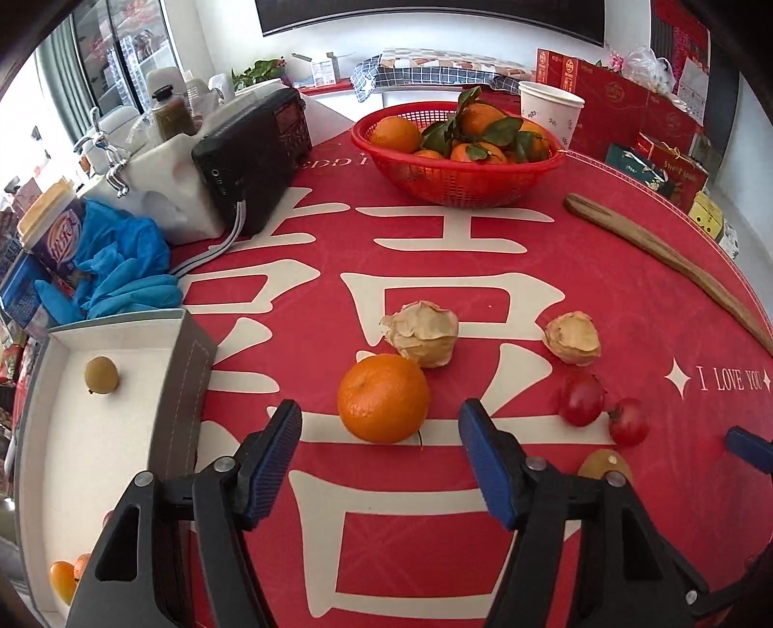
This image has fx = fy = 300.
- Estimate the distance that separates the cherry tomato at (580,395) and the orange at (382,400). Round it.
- 8 cm.
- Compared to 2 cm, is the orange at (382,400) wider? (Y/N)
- Y.
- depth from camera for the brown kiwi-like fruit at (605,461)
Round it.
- 8 cm.
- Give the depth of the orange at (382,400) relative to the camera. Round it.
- 10 cm.
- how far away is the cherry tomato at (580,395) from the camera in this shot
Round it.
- 10 cm.
